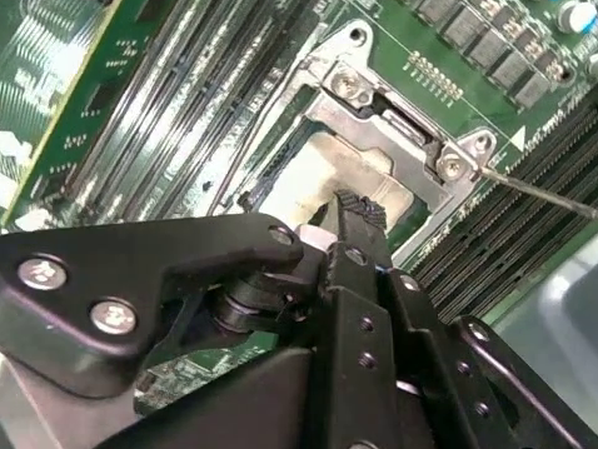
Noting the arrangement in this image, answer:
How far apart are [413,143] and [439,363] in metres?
0.091

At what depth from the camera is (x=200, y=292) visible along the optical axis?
0.104 meters

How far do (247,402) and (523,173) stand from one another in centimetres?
14.1

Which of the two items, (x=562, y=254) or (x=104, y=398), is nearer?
(x=104, y=398)

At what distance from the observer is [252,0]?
0.149 metres

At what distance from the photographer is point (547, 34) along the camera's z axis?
0.154m

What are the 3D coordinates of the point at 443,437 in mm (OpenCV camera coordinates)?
(24, 35, 79)

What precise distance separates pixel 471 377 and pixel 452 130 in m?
0.101

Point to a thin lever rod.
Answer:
(576, 206)

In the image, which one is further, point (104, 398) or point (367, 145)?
point (367, 145)

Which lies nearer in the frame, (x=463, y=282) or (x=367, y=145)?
(x=367, y=145)

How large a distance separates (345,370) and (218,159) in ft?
0.365

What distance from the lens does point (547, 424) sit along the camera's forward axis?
94 mm

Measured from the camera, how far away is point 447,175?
17.0 cm

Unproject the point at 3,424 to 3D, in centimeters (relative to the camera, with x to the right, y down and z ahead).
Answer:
(-4.1, 2.7, 6.7)

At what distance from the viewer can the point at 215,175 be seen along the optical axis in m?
0.174

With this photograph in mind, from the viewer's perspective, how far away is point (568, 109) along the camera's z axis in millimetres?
165

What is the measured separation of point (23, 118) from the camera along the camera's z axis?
0.549ft
